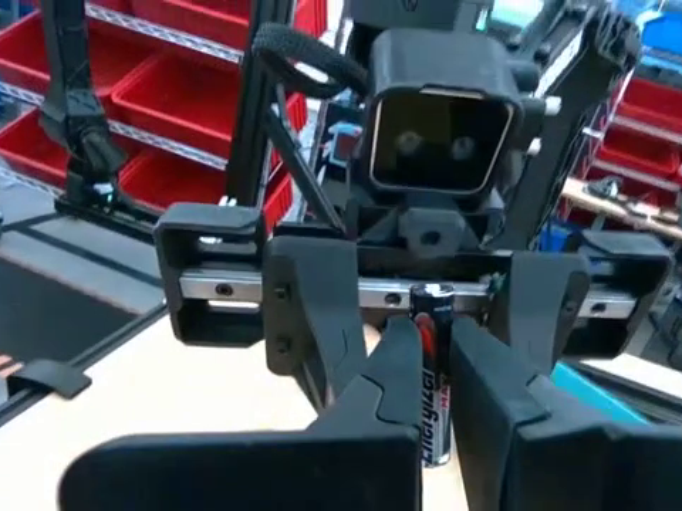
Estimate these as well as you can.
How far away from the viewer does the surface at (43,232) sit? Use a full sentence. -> In camera coordinates, the surface at (43,232) has a depth of 2.28 m.
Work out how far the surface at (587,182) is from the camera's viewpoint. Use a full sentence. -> The distance between the lens and the surface at (587,182) is 2.85 m.
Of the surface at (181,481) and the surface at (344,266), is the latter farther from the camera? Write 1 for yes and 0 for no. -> 1
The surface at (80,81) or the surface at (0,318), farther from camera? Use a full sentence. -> Between the surface at (80,81) and the surface at (0,318), the one lying at greater depth is the surface at (0,318).
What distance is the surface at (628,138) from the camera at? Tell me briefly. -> The depth at the surface at (628,138) is 2.95 m.
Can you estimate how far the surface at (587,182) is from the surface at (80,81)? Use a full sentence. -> The estimated distance from the surface at (587,182) to the surface at (80,81) is 2.95 m.
